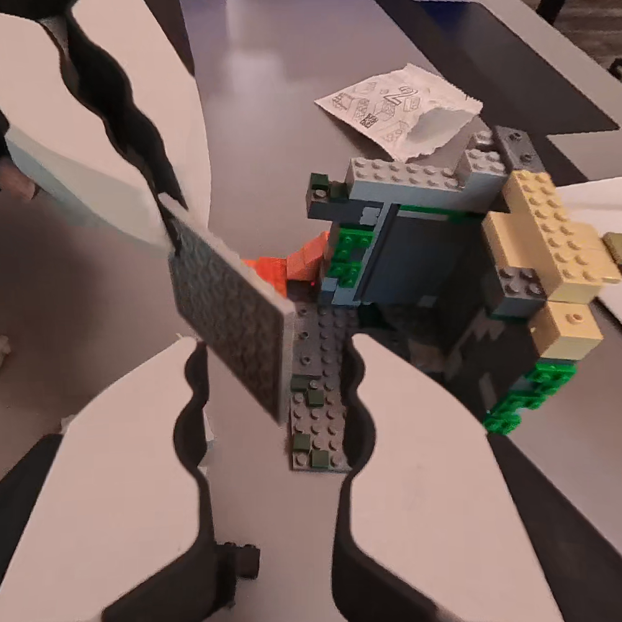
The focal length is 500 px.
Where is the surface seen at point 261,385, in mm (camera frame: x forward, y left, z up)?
(145, 15, -24)

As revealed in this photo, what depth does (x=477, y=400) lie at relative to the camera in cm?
22.7

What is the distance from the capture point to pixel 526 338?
19.8cm

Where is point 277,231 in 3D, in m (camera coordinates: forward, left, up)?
(0.321, 0.022, 0.046)

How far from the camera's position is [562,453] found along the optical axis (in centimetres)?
25.2

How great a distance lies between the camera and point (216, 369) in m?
0.245

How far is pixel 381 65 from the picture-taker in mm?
496

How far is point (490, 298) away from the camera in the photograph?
7.74 inches

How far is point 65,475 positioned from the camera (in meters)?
0.078

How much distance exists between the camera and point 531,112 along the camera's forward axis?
0.487m

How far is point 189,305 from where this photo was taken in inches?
6.63

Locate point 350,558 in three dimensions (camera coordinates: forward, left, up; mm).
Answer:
(68, -6, -36)
